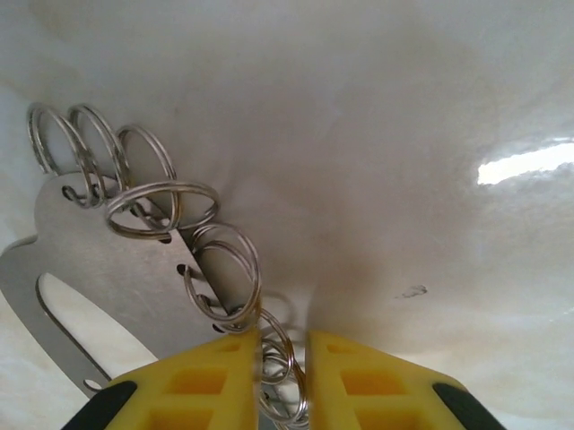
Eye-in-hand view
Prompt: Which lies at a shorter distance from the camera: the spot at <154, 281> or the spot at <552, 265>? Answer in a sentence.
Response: Looking at the spot at <154, 281> and the spot at <552, 265>, the camera sits closer to the spot at <552, 265>.

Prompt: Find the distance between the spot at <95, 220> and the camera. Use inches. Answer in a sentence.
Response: From the lens, the spot at <95, 220> is about 3.5 inches away.

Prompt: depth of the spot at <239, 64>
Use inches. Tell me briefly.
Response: The camera depth at the spot at <239, 64> is 2.5 inches.

